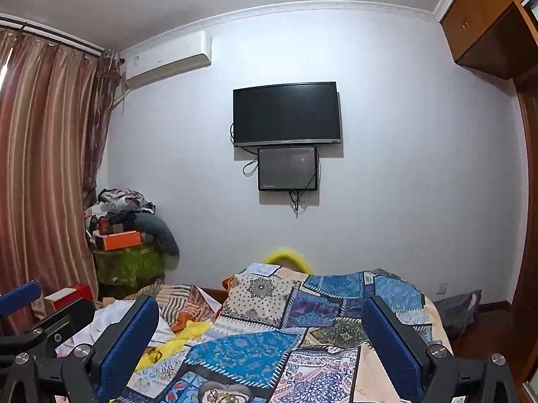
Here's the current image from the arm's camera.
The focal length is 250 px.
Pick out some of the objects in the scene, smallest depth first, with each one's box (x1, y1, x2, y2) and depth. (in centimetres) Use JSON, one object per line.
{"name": "black flat-screen television", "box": [233, 82, 341, 147], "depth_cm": 149.0}
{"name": "orange box", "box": [95, 231, 142, 251], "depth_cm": 153.0}
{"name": "white air conditioner", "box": [126, 31, 211, 89], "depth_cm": 153.9}
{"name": "striped curtain", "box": [83, 50, 121, 209], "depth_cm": 173.9}

